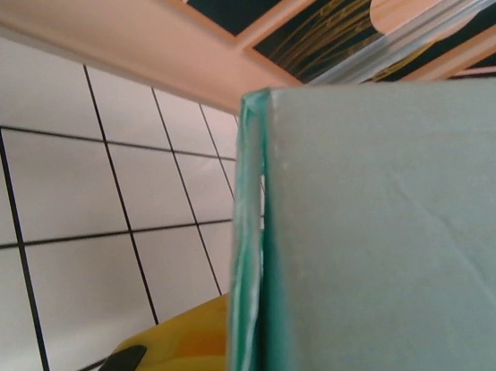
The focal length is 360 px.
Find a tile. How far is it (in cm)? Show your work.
Position in the image: (61, 176)
Endpoints: (13, 189), (110, 171)
Span in pixels = √((110 - 13)² + (189 - 171)²) = 99 px
Actual span ≈ 9.2 cm
Depth = focal length · actual span / span in pixels = 360 · 9.2 / 99 = 33.5 cm
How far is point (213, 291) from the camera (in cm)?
40.3
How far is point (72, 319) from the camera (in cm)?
26.5
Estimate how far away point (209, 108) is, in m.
0.584
